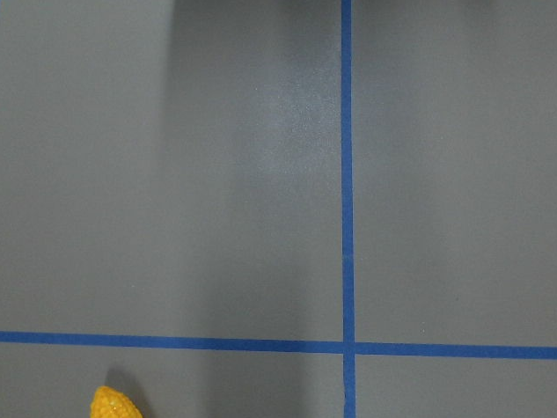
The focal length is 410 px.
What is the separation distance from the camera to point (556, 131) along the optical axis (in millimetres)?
372

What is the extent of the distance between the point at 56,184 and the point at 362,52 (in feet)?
1.097

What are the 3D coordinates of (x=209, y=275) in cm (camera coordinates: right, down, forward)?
(-6.4, 6.2, 37.8)

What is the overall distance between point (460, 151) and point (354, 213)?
0.114m

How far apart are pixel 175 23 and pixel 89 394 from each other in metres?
0.377

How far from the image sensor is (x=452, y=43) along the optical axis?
15.62 inches

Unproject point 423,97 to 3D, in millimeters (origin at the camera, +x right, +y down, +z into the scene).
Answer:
(139, -107, 390)

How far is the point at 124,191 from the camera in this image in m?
0.402

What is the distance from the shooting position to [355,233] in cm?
37.2

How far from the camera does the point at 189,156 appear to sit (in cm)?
40.2

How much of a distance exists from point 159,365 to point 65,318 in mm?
103

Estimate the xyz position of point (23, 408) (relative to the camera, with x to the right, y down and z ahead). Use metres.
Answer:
(-0.235, 0.184, 0.371)

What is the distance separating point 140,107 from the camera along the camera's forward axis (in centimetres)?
41.7

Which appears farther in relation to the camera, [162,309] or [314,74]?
[314,74]

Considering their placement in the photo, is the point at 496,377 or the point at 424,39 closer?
the point at 496,377

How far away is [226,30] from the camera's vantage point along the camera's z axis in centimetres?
42.4

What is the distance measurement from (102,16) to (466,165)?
40.9 cm

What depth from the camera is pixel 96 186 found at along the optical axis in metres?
0.406

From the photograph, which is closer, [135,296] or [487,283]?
[487,283]

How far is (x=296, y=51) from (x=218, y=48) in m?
0.081

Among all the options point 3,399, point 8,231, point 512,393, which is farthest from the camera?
point 8,231

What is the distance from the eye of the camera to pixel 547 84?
38.0 centimetres

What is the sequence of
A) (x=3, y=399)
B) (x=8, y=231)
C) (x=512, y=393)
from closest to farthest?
1. (x=512, y=393)
2. (x=3, y=399)
3. (x=8, y=231)
